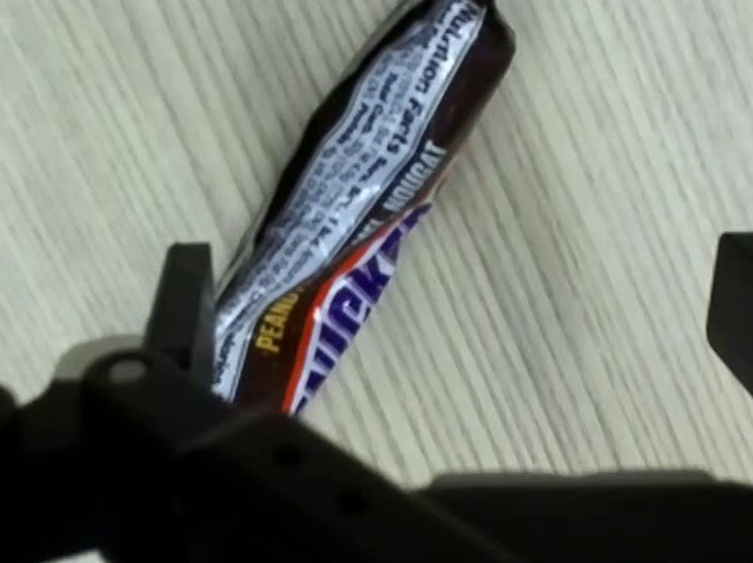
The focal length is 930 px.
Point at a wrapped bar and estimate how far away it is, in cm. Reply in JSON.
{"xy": [363, 194], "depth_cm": 18.1}
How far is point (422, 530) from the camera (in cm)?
8.0
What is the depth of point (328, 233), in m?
0.18
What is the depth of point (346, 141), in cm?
18.3
